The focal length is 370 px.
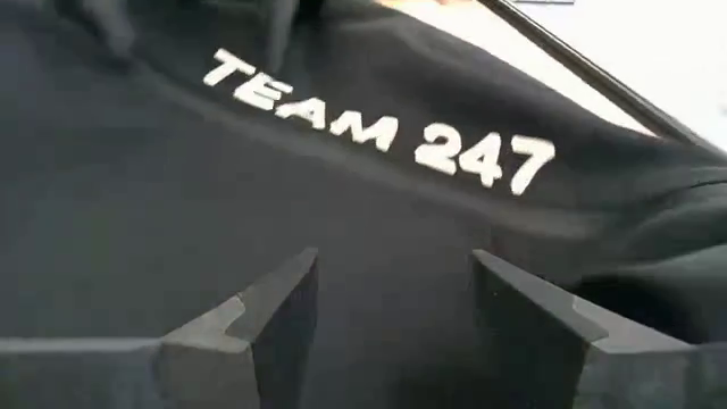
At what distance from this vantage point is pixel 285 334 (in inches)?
2.85

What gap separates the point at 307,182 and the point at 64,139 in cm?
12.9

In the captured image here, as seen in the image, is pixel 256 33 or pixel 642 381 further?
pixel 256 33

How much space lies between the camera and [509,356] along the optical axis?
0.273 feet

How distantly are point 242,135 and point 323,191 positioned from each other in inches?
2.34

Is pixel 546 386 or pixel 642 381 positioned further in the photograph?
pixel 546 386

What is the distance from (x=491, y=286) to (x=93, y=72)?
0.818 ft

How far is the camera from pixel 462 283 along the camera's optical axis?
18.1cm

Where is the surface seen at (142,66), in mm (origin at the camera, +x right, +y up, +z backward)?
(-134, 86, -225)

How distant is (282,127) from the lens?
0.221 meters

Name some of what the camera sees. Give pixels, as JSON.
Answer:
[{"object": "black fabric", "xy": [391, 227]}]

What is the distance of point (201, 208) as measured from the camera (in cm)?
18.7

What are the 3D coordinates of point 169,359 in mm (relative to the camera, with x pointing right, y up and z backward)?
(-19, -15, -36)

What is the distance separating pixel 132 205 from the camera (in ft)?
0.597

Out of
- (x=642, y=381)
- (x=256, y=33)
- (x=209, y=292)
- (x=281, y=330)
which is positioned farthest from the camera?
(x=256, y=33)

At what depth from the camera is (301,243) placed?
0.602ft

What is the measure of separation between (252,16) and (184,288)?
0.187 meters

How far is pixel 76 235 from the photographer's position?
170mm
